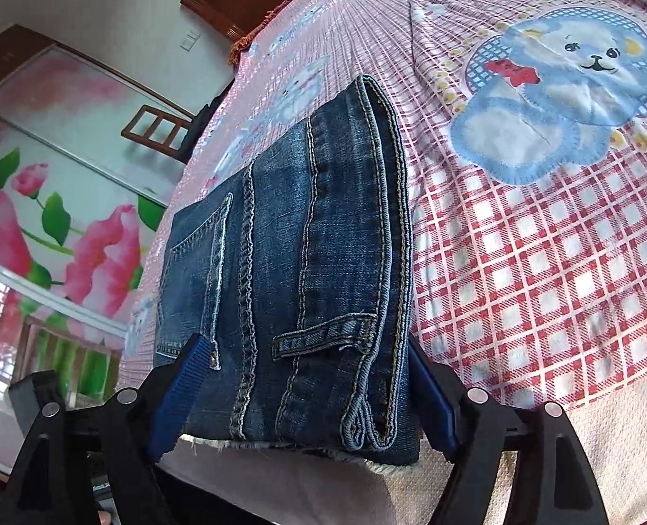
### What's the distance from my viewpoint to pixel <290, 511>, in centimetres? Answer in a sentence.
The estimated depth of pixel <290, 511> from the camera is 11.8cm.

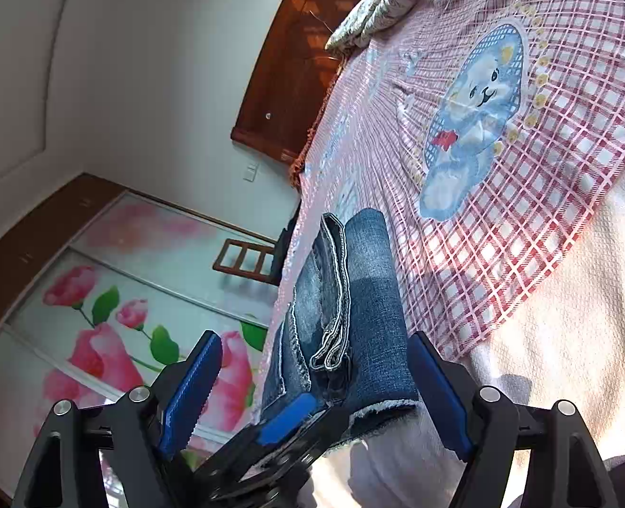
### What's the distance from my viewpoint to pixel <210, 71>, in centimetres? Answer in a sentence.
The estimated depth of pixel <210, 71> from the camera is 177.3cm.

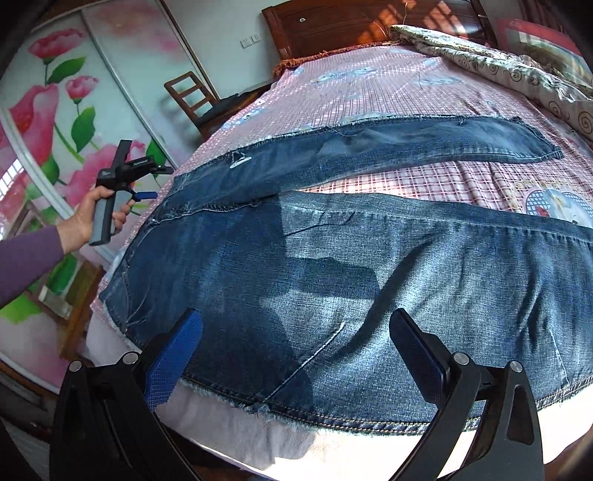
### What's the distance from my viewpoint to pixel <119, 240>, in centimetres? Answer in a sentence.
The estimated depth of pixel <119, 240> from the camera is 104.5cm.

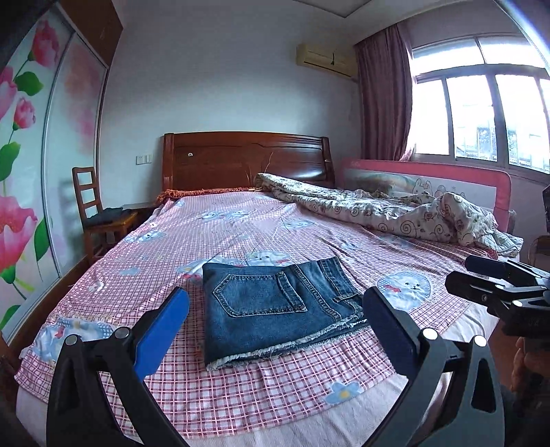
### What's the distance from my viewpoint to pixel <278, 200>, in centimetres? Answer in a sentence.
The estimated depth of pixel <278, 200> from the camera is 144.0cm.

